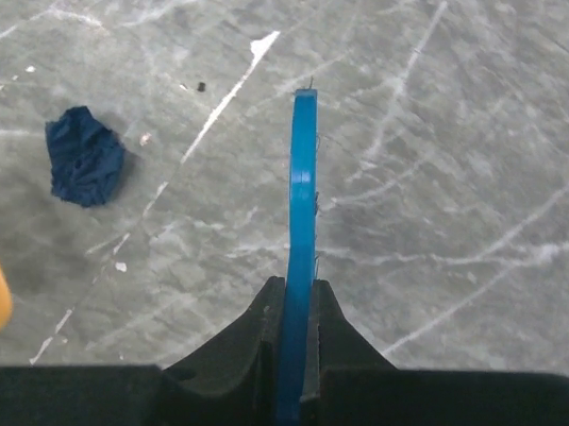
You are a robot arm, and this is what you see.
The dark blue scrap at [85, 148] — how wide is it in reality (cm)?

4.3

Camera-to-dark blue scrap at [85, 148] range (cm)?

26.3

